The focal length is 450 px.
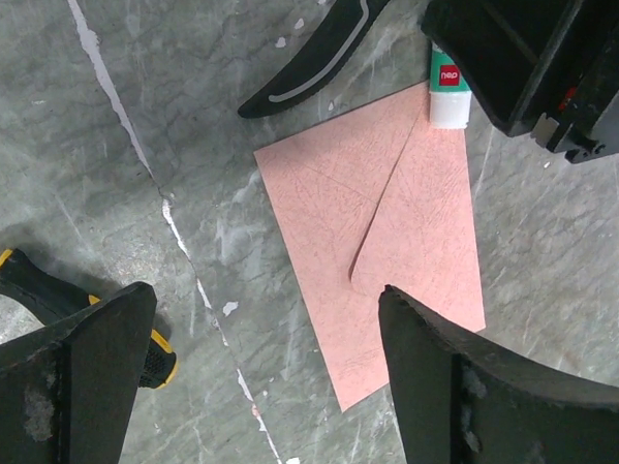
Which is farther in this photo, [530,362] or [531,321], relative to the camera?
[531,321]

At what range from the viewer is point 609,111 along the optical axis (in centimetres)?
12.1

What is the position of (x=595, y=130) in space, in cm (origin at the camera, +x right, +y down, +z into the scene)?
(7.7, -2.7, 12.5)

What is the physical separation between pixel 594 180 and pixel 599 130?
199mm

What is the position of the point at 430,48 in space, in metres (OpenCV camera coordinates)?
(0.056, -0.086, 0.212)

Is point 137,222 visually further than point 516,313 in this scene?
No

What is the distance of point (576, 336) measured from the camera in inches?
13.86

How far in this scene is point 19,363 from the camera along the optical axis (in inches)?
3.01

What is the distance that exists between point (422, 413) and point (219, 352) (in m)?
0.140

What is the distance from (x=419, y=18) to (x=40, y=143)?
168 millimetres

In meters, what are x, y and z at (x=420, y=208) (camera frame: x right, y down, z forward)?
(0.058, -0.012, 0.241)

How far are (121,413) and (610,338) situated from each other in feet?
1.295

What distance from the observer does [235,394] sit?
0.236m

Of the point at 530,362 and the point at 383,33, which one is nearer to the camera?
the point at 530,362

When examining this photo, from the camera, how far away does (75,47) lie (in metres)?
0.153

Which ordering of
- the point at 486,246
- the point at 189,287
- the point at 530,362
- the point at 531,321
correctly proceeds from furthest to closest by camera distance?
the point at 531,321 > the point at 486,246 > the point at 189,287 > the point at 530,362

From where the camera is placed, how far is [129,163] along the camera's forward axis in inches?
6.85

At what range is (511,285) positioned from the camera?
0.979 feet

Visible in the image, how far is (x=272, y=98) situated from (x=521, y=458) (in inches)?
5.94

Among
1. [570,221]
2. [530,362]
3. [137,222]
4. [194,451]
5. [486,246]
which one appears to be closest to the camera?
[530,362]

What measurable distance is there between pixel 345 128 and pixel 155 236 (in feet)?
0.321

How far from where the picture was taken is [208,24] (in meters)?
0.169

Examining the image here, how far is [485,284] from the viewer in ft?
0.942
